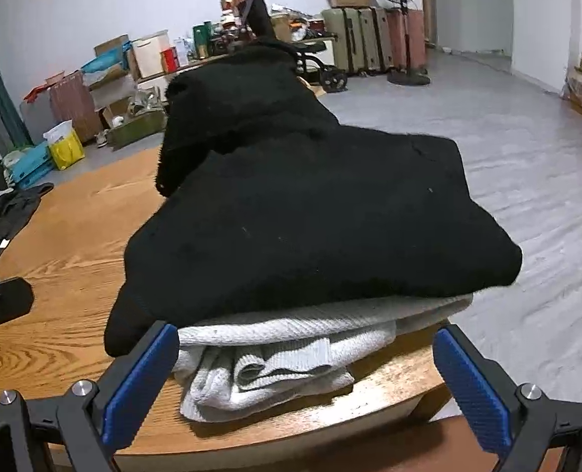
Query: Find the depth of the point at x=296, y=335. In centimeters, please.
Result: 22.7
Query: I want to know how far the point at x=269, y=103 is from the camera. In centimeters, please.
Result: 41.5
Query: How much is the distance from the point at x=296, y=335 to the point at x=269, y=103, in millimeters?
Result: 327
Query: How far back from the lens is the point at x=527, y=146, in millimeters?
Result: 1349
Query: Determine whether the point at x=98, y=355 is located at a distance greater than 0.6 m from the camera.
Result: No.
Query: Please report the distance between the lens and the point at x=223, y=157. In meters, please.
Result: 0.381
